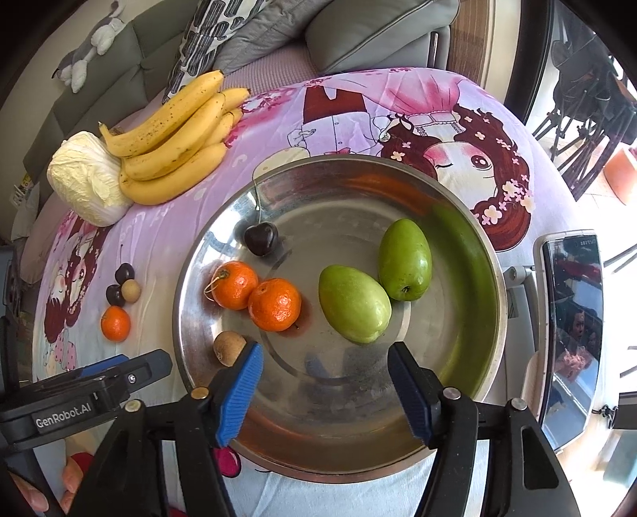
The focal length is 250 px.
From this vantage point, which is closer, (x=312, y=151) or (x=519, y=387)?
(x=519, y=387)

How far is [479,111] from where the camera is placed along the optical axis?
0.689ft

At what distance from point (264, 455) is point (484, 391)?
0.138m

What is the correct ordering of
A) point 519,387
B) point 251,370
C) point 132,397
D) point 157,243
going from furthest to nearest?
point 157,243 → point 132,397 → point 519,387 → point 251,370

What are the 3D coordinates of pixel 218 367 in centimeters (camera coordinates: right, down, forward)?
(-8.1, 6.7, 16.8)

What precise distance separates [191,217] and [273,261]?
12.3cm

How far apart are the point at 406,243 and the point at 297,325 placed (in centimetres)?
9.6

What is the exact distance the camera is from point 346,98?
26.4 centimetres

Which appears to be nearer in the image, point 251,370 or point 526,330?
point 251,370

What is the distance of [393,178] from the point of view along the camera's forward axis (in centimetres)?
17.6

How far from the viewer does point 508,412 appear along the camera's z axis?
57 mm

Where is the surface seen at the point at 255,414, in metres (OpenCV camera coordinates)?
(-0.049, 0.097, 0.153)

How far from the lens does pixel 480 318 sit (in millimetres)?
135

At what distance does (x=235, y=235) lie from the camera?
199 mm

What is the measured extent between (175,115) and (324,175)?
206mm

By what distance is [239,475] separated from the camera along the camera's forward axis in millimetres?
138

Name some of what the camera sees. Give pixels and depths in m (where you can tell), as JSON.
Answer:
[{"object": "brown longan", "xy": [229, 348], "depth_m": 0.158}, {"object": "stand", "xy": [571, 334]}, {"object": "dark cherry", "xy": [261, 237], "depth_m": 0.188}, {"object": "steel plate", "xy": [470, 377], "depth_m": 0.122}]

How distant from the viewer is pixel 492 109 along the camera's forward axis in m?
0.209
